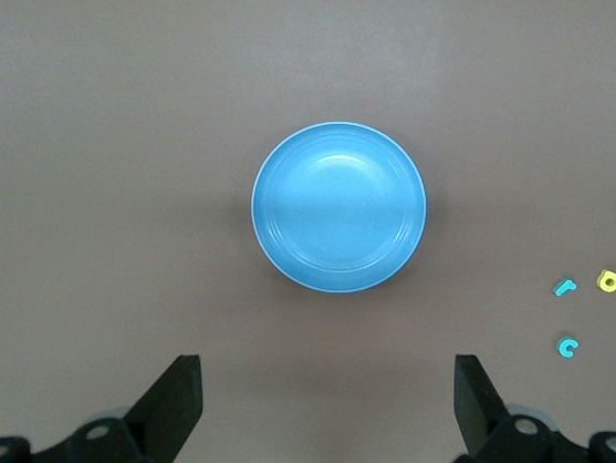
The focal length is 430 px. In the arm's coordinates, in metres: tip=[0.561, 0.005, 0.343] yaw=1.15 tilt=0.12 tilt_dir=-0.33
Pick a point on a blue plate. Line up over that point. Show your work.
Blue plate: at (338, 209)
Where the gripper would land: (343, 194)
Error right in the picture: about -0.006 m
Error up in the picture: about -0.019 m
Picture right, in the arm's axes = (cos(yaw), sin(yaw)) = (cos(1.15), sin(1.15)) = (0.408, 0.913)
Picture up, in the arm's axes = (-sin(yaw), cos(yaw)) = (-0.913, 0.408)
Move = error right * picture right + error up * picture up = -0.006 * (0.408, 0.913) + (-0.019) * (-0.913, 0.408) = (0.015, -0.013) m
New position = tip + move = (0.561, 0.005) + (0.015, -0.013) = (0.576, -0.008) m
Distance to move = sqrt(0.015^2 + (-0.013)^2) = 0.01985 m
Lined up before the move (within 0.02 m)? 0.01985 < 0.02, so yes
